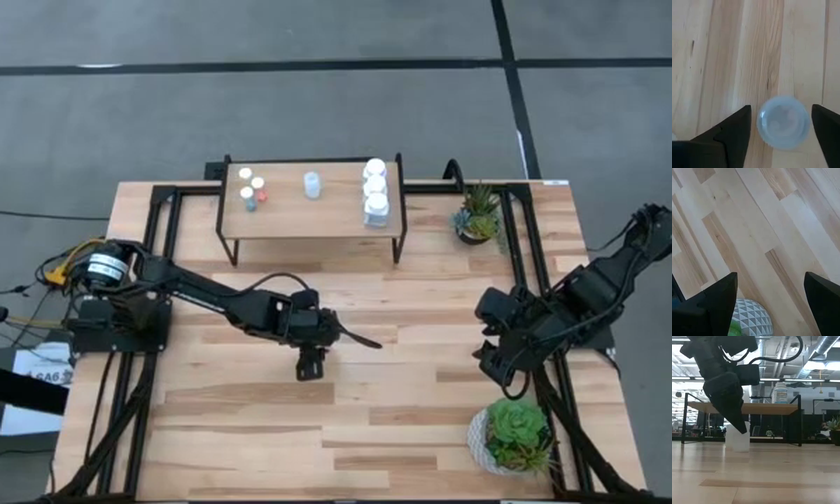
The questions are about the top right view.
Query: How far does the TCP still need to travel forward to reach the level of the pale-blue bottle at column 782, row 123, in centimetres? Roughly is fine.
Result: 2
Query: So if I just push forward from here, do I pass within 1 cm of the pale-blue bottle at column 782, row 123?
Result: No.
